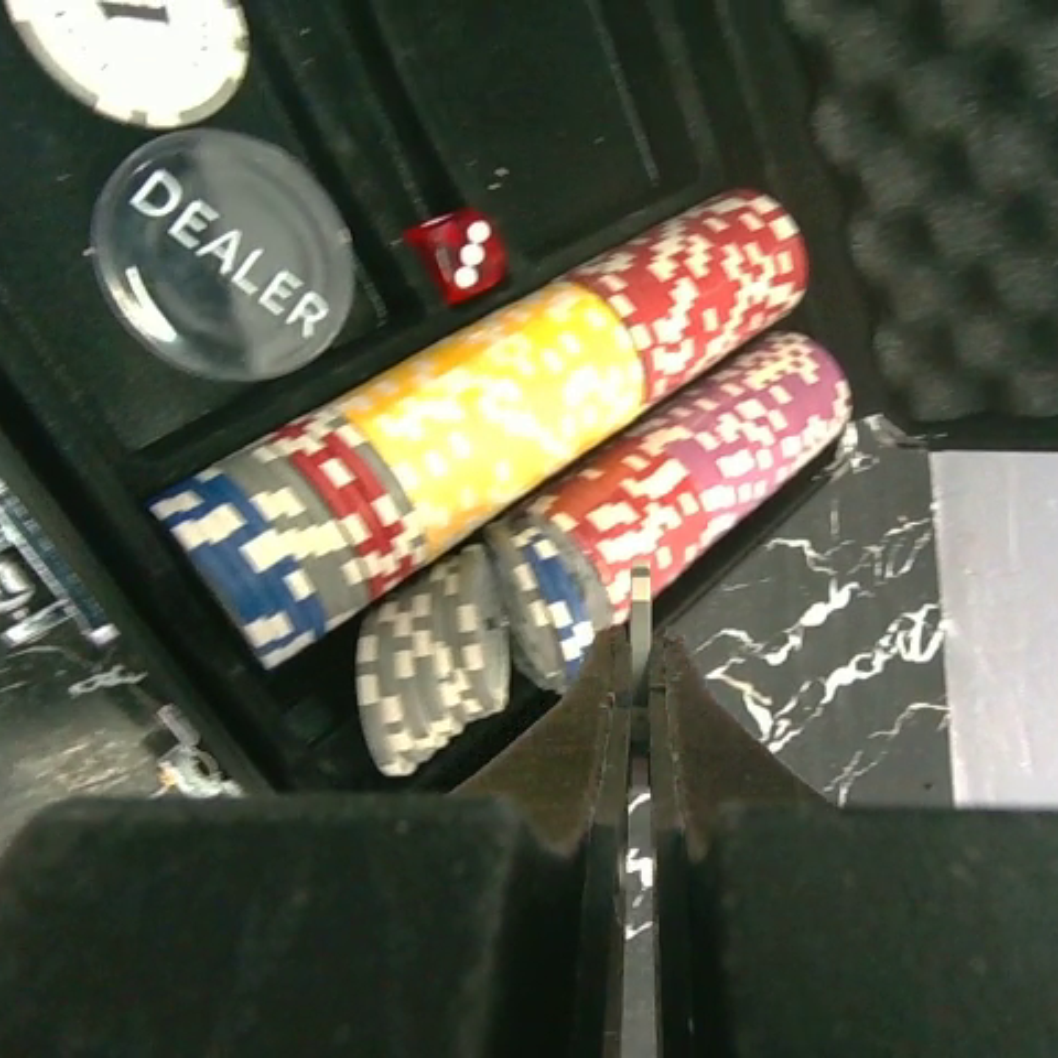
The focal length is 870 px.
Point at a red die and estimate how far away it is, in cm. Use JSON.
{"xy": [461, 247], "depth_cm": 19.7}
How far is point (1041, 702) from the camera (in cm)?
38.5
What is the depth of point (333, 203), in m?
0.189
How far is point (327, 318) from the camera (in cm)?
19.1
